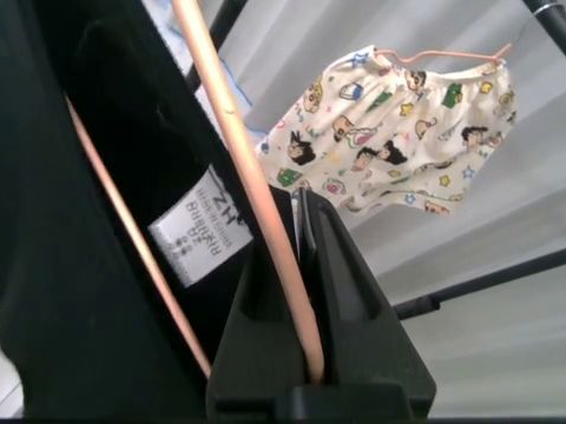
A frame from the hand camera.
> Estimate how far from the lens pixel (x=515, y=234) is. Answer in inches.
44.5 in
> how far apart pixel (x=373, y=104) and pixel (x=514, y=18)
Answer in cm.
64.9 cm
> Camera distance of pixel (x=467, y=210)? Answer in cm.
119.6 cm
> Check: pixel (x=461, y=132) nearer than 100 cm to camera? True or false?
true
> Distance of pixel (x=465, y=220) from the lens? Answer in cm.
122.4 cm
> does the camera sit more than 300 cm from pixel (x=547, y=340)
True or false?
false
